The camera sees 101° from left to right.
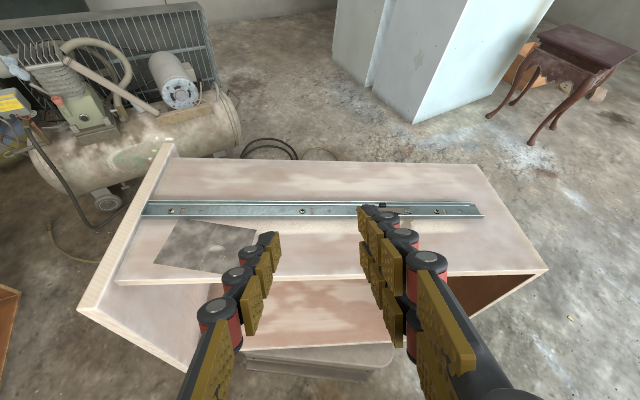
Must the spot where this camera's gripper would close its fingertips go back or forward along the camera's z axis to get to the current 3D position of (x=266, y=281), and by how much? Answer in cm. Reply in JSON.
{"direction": "back", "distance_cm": 2.6}

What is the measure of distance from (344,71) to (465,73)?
0.830m

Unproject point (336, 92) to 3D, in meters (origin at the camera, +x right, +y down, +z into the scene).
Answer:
(0.113, -0.739, 1.820)

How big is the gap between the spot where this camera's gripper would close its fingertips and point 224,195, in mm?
229

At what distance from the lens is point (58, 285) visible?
36.73 inches

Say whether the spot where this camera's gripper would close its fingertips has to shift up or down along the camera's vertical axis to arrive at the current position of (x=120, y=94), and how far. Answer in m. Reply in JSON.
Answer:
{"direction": "up", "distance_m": 0.378}

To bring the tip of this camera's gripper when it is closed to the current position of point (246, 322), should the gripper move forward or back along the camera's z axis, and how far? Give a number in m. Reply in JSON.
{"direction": "back", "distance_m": 0.055}

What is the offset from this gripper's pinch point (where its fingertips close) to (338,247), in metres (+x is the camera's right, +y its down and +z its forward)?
(0.022, 0.024, 0.149)

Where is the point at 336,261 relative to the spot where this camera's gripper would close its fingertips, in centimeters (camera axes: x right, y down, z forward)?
(1.9, 3.8, 13.7)

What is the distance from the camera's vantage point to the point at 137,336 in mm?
312

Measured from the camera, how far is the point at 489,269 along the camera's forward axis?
0.313 meters

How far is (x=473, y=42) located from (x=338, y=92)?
81.0 centimetres

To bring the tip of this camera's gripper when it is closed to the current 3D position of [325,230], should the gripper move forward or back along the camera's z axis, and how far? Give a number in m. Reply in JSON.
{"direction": "forward", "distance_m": 0.163}

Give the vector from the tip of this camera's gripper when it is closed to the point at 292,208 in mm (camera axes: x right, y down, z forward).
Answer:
(-36, -21, 181)

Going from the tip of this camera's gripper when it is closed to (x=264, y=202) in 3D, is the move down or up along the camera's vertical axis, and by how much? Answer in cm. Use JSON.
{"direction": "up", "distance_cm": 2.9}

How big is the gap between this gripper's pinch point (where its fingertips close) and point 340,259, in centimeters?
14.5

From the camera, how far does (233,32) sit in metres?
2.206

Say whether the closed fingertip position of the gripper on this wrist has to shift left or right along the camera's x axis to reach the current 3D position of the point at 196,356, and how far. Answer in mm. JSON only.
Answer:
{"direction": "left", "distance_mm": 40}

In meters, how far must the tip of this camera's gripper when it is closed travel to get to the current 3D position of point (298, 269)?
0.136

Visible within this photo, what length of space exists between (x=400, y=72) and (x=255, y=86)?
934 millimetres
